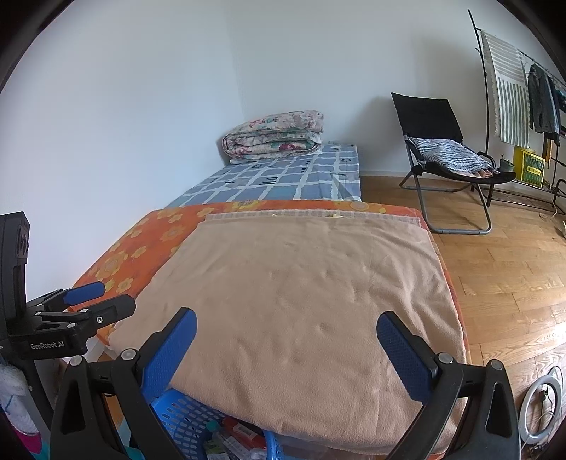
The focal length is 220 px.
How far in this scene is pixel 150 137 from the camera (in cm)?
90.3

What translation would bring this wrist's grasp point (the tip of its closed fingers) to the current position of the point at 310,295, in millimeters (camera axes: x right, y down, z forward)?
(43, 52, 250)

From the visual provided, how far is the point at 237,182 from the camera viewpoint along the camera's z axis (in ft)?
3.672

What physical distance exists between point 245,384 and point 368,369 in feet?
0.571

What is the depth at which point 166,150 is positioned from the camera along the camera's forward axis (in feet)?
3.376

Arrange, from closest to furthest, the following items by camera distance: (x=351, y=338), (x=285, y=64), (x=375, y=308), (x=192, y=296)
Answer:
(x=351, y=338), (x=375, y=308), (x=192, y=296), (x=285, y=64)

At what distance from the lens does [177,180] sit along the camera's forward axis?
115.2cm

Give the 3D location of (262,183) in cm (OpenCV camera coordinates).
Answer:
(-11.2, -30.8, 104.6)

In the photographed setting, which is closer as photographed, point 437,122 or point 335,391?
point 335,391

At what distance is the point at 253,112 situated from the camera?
1.751 m

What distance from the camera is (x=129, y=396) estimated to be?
0.145ft

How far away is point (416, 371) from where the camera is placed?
0.065 m

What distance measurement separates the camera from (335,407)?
219 millimetres

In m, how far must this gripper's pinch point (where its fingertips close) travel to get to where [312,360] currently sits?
0.201

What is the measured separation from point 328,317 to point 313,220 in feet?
0.999

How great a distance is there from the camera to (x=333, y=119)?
5.281 ft

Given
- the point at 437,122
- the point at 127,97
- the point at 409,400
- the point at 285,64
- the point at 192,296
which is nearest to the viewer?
the point at 409,400

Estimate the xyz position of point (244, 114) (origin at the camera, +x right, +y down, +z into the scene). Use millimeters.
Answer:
(-387, -1252, 1778)

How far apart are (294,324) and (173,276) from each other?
31.8 centimetres

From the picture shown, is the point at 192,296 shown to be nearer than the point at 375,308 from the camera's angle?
No

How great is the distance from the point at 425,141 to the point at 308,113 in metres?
0.824

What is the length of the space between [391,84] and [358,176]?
1190mm

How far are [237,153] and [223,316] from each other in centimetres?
142.3

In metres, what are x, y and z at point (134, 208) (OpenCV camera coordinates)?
(-0.746, -0.187, 0.886)

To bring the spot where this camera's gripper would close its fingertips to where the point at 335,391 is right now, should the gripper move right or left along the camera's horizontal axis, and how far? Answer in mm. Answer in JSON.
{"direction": "right", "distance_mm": 66}

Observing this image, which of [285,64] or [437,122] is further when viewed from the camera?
[285,64]

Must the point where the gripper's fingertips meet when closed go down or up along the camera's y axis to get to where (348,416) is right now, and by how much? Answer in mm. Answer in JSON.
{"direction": "down", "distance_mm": 181}
